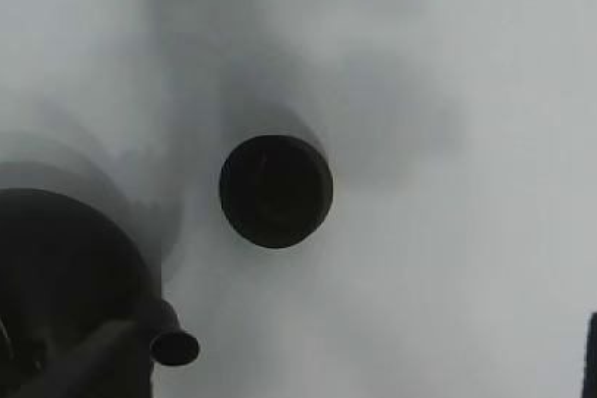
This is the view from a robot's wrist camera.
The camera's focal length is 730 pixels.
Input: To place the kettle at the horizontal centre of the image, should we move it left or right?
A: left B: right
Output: B
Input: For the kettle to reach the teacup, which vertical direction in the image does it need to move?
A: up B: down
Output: A
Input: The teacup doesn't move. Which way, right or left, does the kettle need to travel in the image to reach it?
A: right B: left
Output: A
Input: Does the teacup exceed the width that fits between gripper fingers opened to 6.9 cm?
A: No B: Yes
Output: A
